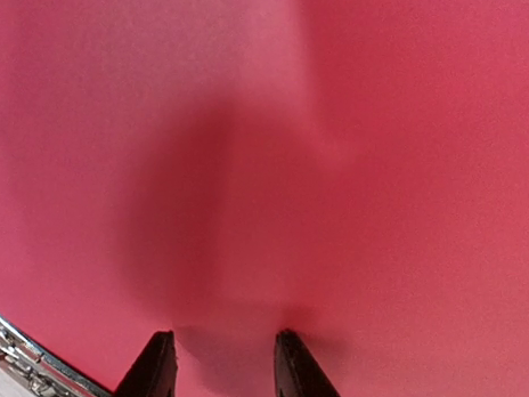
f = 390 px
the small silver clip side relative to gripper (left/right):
Left
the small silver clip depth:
13 cm
